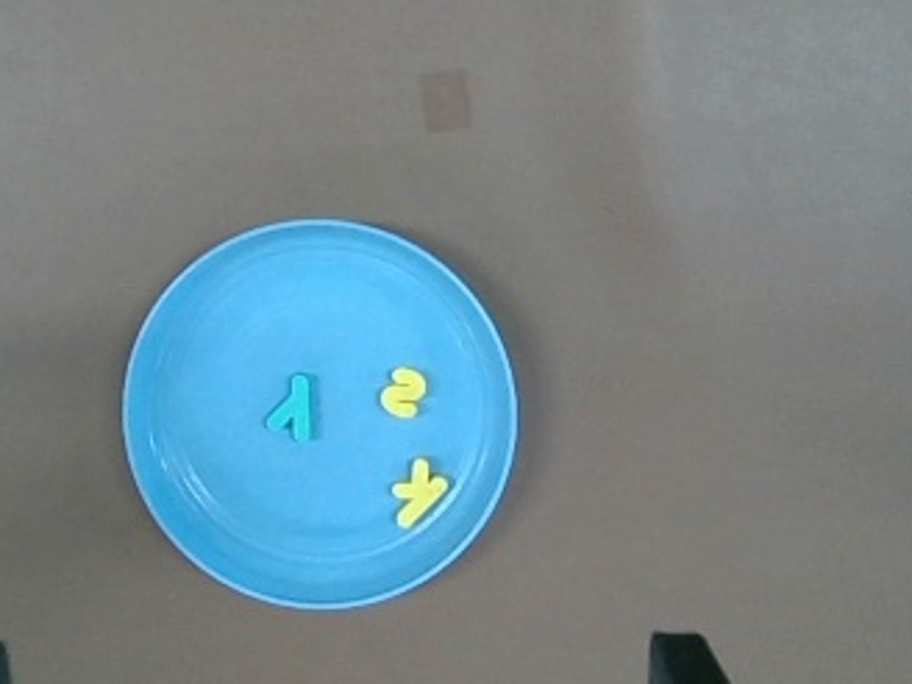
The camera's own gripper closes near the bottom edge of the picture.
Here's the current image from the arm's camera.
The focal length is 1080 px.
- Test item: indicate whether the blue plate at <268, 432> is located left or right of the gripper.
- left
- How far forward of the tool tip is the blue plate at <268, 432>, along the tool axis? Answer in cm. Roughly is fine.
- 39cm
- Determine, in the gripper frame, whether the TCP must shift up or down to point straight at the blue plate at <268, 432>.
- down
